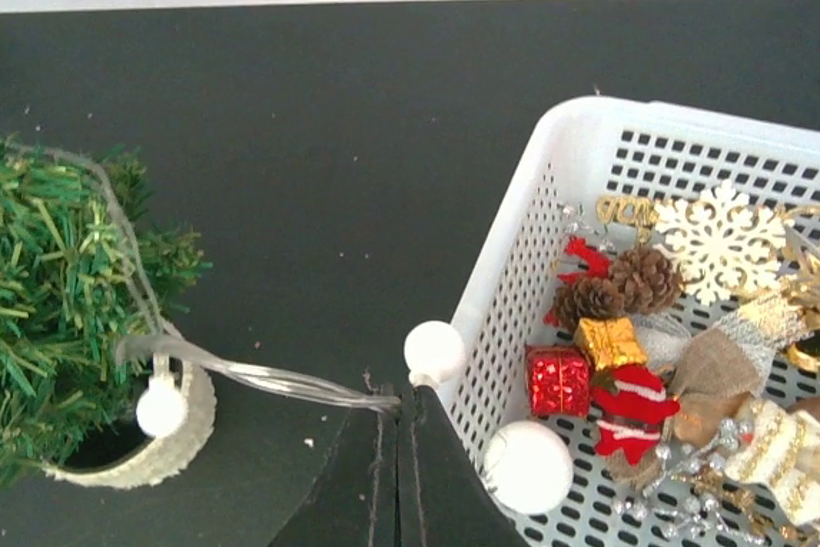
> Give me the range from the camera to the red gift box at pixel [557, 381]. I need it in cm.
32.6 centimeters.
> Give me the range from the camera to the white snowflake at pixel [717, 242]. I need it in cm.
36.4 centimeters.
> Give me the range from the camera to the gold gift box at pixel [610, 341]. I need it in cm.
33.5 centimeters.
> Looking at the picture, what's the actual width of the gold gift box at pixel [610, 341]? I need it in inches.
1.3 inches.
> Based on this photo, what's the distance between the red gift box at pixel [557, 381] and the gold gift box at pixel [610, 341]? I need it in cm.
4.2 centimeters.
